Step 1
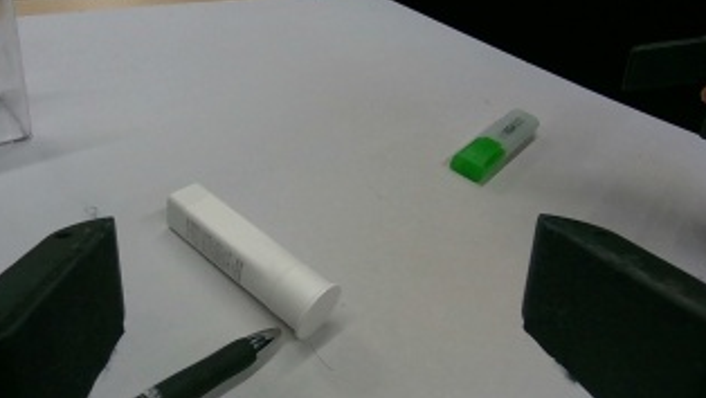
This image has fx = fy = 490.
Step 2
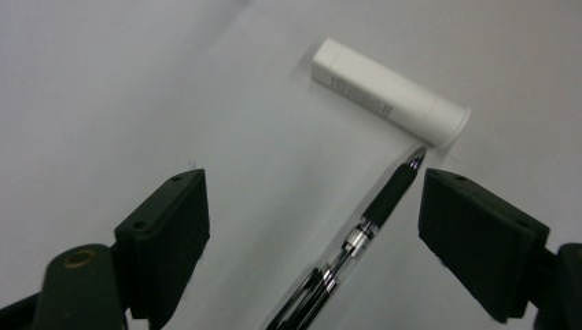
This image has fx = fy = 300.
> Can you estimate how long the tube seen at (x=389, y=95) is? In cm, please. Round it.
9 cm.
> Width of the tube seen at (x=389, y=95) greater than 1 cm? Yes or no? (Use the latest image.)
Yes.
